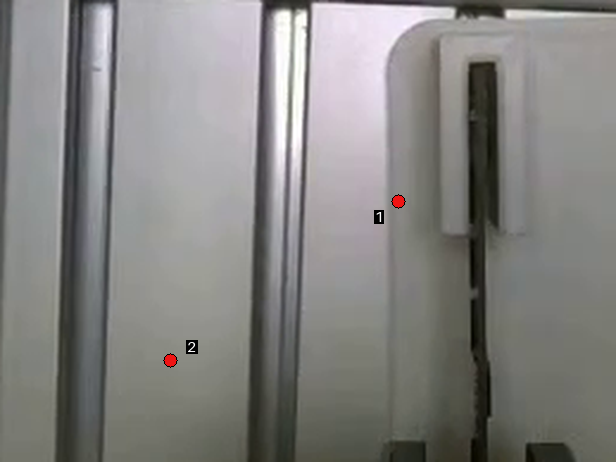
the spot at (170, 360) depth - 19.9 cm
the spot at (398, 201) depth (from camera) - 18.8 cm
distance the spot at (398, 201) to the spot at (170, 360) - 5.7 cm
